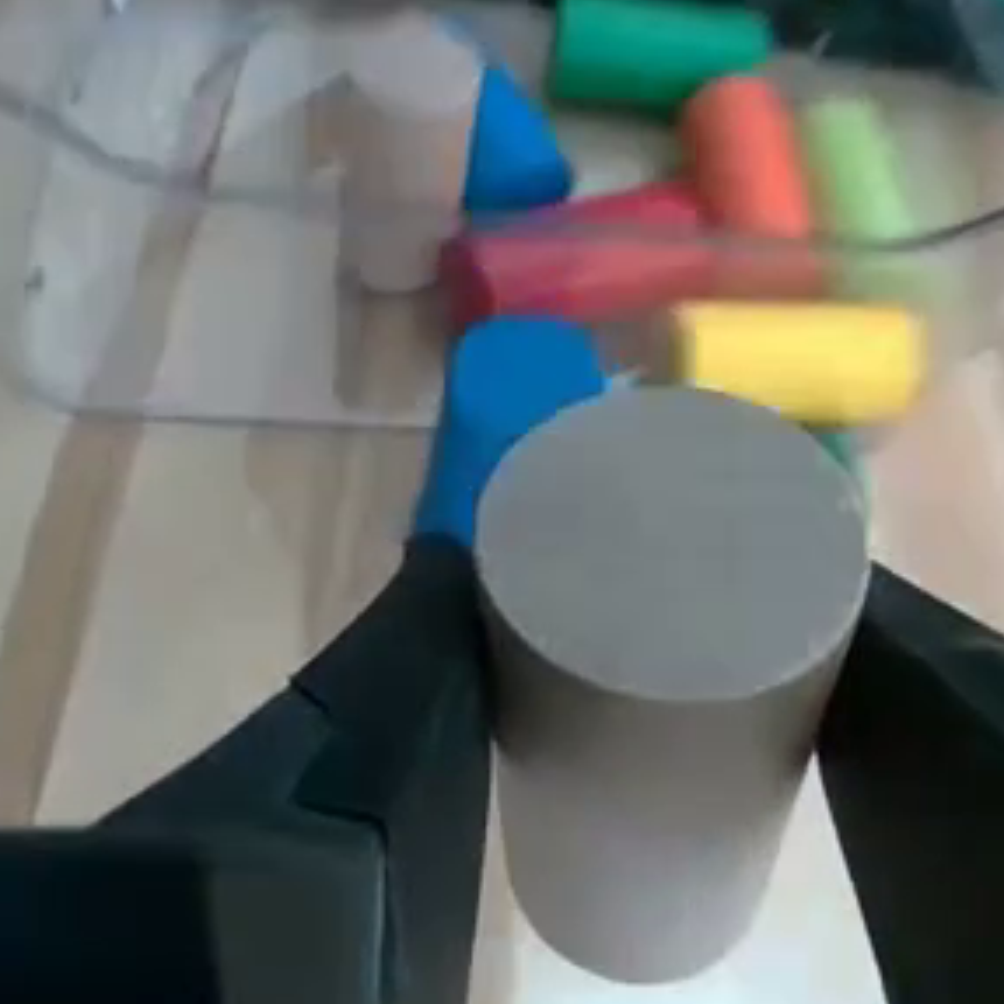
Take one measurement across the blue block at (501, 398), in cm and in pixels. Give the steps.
Actual size ≈ 4.5 cm
Edges: (423, 490), (567, 323)
Size in the image = sqrt((567 - 423)^2 + (490 - 323)^2) = 221 px
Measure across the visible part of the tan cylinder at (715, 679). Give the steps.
Actual size ≈ 2.6 cm
Edges: (493, 699), (838, 668)
Size in the image = sqrt((838 - 493)^2 + (699 - 668)^2) = 346 px
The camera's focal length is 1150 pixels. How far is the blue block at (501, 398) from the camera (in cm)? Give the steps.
Distance from the camera = focal length * actual size / size in the image = 1150 * 4.5 / 221 = 23.4 cm
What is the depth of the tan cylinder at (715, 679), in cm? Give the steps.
Distance from the camera = focal length * actual size / size in the image = 1150 * 2.6 / 346 = 8.6 cm
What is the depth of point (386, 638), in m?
0.083
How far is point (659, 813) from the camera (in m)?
0.088
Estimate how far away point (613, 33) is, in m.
0.330
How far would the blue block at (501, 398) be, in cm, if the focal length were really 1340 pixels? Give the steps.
Distance from the camera = focal length * actual size / size in the image = 1340 * 4.5 / 221 = 27.3 cm
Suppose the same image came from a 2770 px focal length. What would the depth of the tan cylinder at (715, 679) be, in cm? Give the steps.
Distance from the camera = focal length * actual size / size in the image = 2770 * 2.6 / 346 = 20.8 cm
